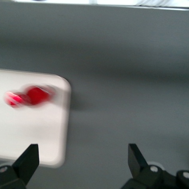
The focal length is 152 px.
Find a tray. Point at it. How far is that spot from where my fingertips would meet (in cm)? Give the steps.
Where the fingertips would meet: pixel (81, 147), depth: about 15.5 cm
Tray: pixel (11, 134), depth: about 45.6 cm
Forward = object depth - fingertip depth = 45.6 - 15.5 = 30.1 cm
Right of the fingertips: about -23.2 cm
Down from the fingertips: about 6.7 cm
Total distance = sqrt(forward^2 + right^2 + down^2) = sqrt(30.1^2 + (-23.2)^2 + 6.7^2) = 38.6 cm
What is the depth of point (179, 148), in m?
0.436
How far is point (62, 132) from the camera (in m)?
0.449
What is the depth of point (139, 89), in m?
0.432
